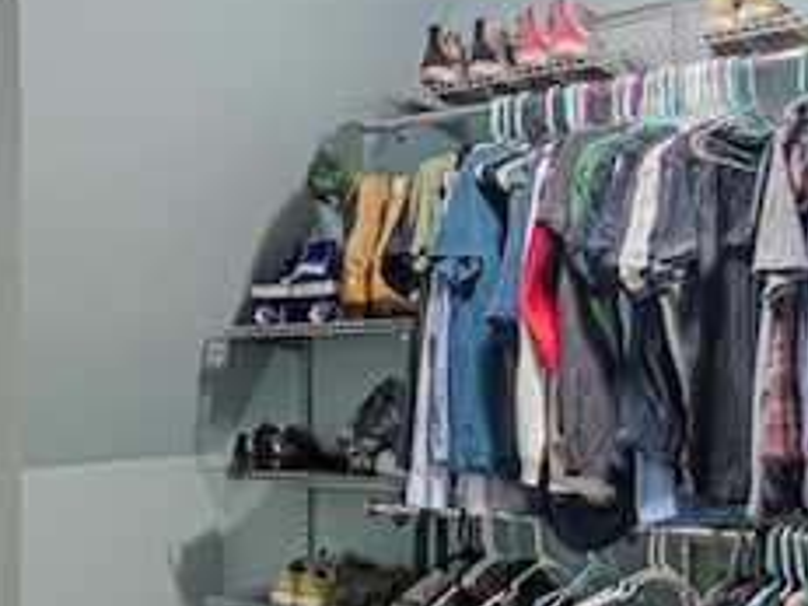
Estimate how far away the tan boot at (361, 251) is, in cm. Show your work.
Edges: (372, 172), (355, 313)
Actual size ~ 35.5 cm
Size in pixels = sqrt((372 - 355)**2 + (313 - 172)**2) = 142 px
Focal length ~ 1110 px
Depth = focal length * actual size / size in pixels = 1110 * 35.5 / 142 = 277.5 cm
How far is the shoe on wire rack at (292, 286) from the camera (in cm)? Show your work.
Edges: (244, 306), (341, 306)
Actual size ~ 25.6 cm
Size in pixels = 341 - 244 = 97 px
Depth = focal length * actual size / size in pixels = 1110 * 25.6 / 97 = 292.9 cm
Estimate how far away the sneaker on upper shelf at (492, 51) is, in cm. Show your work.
Edges: (487, 16), (487, 80)
Actual size ~ 15.3 cm
Size in pixels = 80 - 16 = 64 px
Depth = focal length * actual size / size in pixels = 1110 * 15.3 / 64 = 265.4 cm
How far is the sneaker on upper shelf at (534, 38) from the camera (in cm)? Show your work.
Edges: (526, 7), (534, 72)
Actual size ~ 15.3 cm
Size in pixels = sqrt((534 - 526)**2 + (72 - 7)**2) = 65 px
Depth = focal length * actual size / size in pixels = 1110 * 15.3 / 65 = 261.3 cm
